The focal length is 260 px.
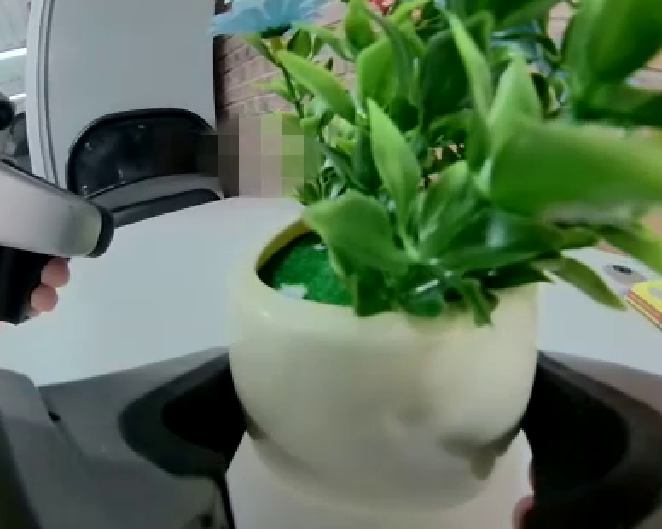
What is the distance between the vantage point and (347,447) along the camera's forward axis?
0.054 m

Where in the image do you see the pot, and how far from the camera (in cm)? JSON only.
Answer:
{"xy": [383, 369], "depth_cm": 4.8}

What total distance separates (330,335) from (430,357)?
0.066 feet

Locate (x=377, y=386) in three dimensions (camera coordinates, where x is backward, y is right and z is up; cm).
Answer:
(-4.9, 0.9, -2.5)

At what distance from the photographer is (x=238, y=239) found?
0.339 m

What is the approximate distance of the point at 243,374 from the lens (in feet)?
0.223

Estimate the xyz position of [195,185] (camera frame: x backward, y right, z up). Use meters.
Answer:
(-0.631, -0.356, 0.194)

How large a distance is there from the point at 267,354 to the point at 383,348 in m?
0.027

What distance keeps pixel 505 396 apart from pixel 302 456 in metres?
0.053

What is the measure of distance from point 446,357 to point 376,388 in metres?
0.015

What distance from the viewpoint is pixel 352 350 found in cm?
4.9

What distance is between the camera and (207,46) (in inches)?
19.78

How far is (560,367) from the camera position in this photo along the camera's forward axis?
2.23 inches

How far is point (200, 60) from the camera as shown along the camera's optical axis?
1.673 ft

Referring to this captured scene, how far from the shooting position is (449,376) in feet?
0.158
